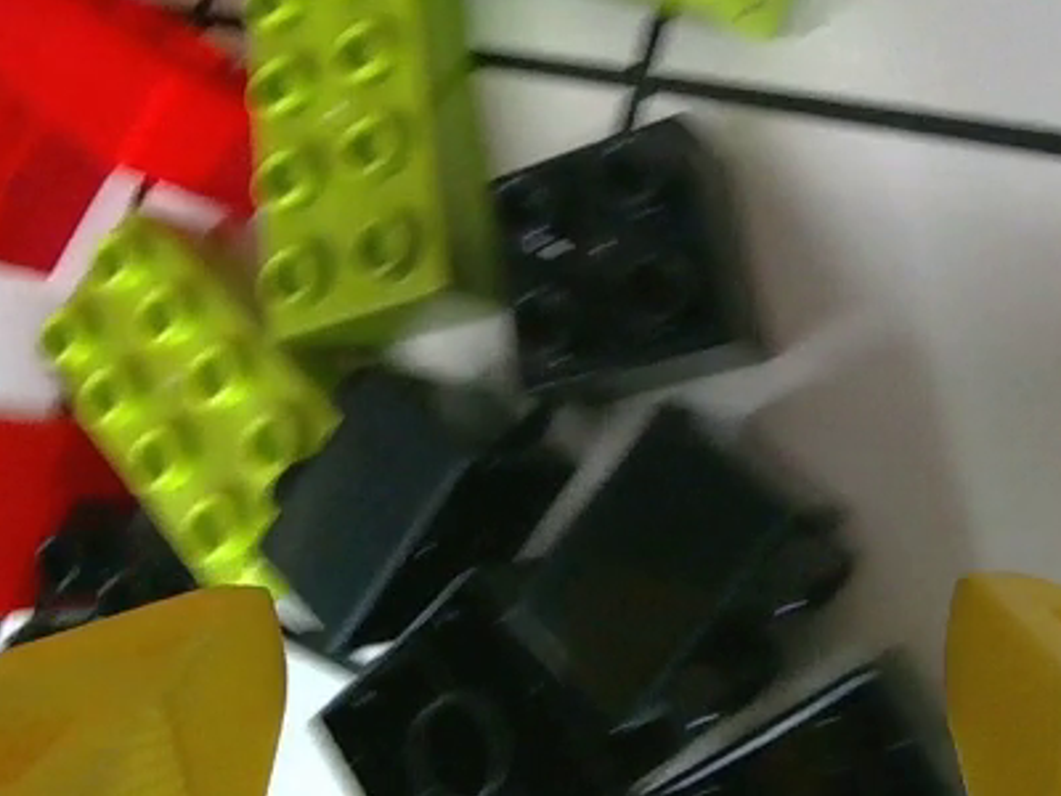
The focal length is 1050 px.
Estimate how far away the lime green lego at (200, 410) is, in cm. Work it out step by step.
Actual size ≈ 3.2 cm
Endpoints: (124, 479), (272, 346)
Size in pixels = √((272 - 124)² + (479 - 346)²) = 199 px
Distance = focal length · actual size / size in pixels = 1050 · 3.2 / 199 = 16.9 cm
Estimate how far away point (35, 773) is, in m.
0.061
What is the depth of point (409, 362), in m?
0.171
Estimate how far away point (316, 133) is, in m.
0.164
